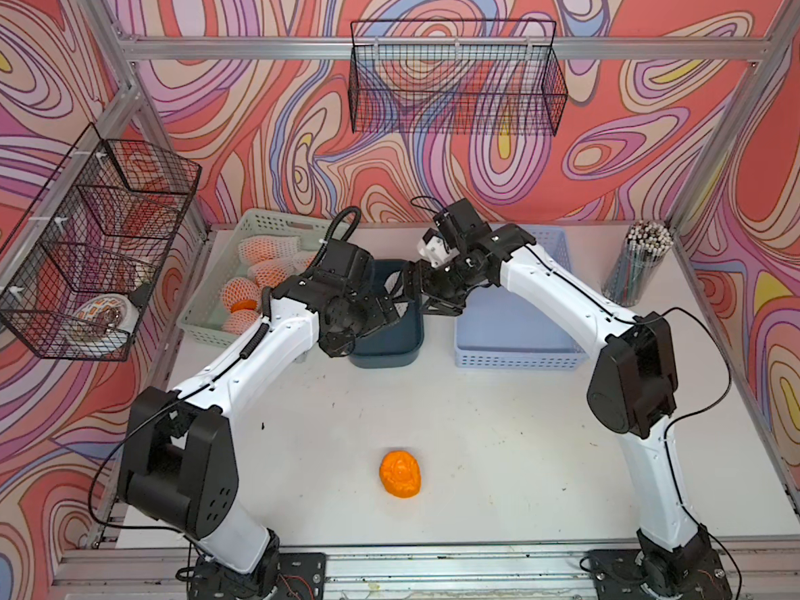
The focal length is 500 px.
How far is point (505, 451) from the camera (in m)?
0.883
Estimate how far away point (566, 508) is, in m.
0.829
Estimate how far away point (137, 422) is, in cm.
44.7
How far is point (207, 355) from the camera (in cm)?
99.0
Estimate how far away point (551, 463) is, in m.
0.865
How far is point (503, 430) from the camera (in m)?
0.898
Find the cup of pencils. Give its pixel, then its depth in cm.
(644, 245), 94.2 cm
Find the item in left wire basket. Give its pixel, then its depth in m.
(106, 319), 0.715 m
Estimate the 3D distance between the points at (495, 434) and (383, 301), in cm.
32.7
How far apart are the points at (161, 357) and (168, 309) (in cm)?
11.8
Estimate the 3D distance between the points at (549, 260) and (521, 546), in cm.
46.6
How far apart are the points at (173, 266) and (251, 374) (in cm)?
75.9
